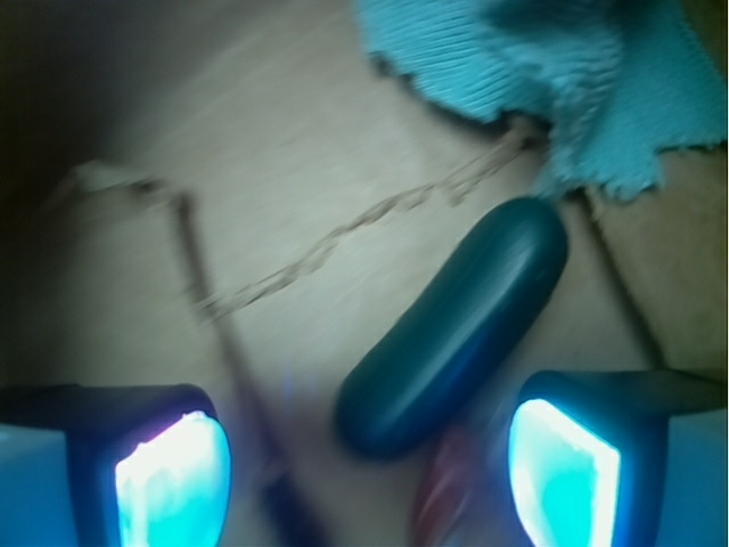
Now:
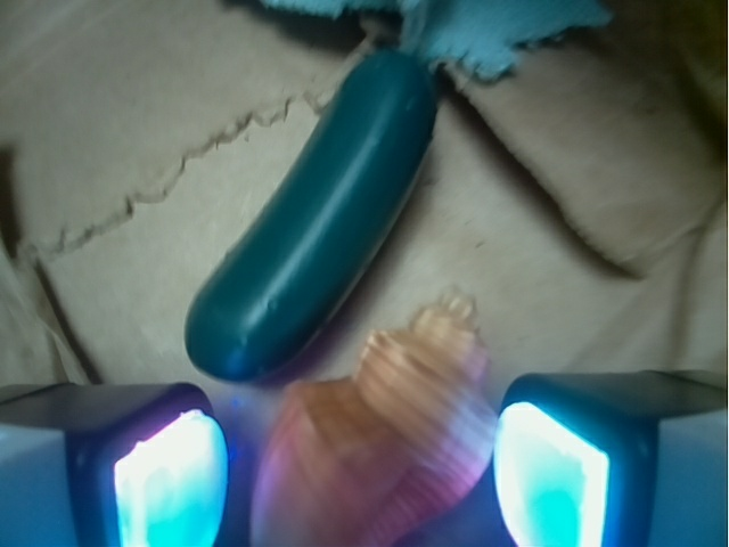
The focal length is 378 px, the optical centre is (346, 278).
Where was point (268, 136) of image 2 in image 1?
[406, 222]
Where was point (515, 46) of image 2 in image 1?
[665, 151]
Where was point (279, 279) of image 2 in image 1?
[412, 391]
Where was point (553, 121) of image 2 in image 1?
[680, 253]
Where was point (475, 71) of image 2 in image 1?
[615, 195]
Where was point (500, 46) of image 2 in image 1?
[648, 156]
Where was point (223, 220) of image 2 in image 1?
[364, 295]
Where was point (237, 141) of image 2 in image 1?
[380, 223]
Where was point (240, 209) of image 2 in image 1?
[379, 287]
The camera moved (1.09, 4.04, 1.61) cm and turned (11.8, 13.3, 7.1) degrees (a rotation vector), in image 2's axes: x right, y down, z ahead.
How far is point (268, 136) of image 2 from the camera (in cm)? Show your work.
In image 1: (406, 222)
Lens distortion: small
Corrected for the turn = (406, 222) rotated by (-11.8, -13.3, -7.1) degrees = (315, 299)
Disparity in y = 299 - 136 = 163 px
Pixels from centre = 299 - 278 = 21 px
Depth = (focal length * move down - pixels from centre * move ahead) / disparity = (378 * 4.04 - 21 * 1.61) / 163 = (1527.12 - 33.81) / 163 = 1493.31 / 163 = 9.2 cm
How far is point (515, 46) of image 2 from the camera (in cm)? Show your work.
In image 1: (665, 151)
Lens distortion: too large to triangulate
Depth by eye ≈ 9.5 cm
